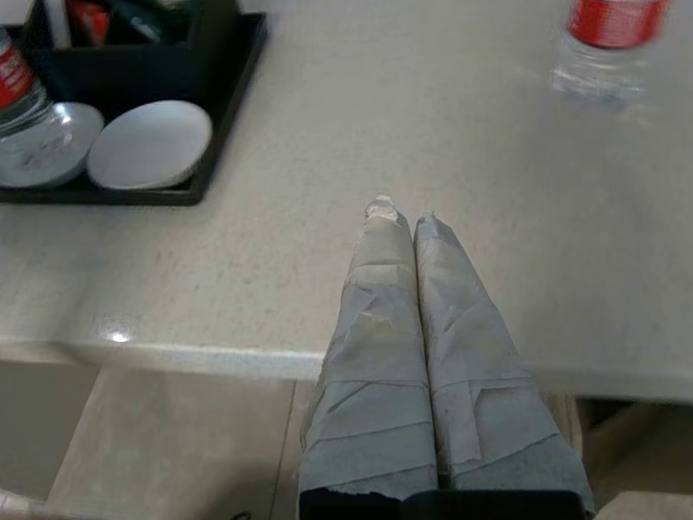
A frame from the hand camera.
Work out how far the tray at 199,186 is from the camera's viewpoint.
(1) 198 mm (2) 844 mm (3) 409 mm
(3)
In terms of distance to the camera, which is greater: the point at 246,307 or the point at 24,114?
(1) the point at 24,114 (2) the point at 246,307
(1)
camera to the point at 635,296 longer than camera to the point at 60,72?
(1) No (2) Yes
(1)
